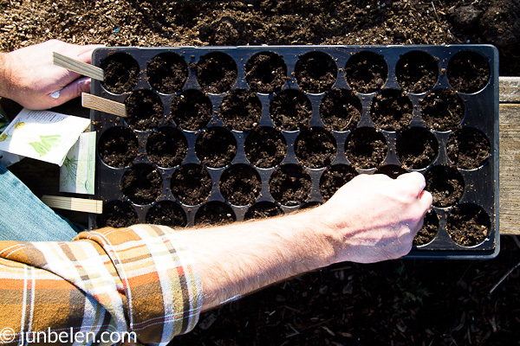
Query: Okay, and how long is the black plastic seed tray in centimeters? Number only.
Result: 53.5
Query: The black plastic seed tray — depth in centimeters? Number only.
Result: 62.3
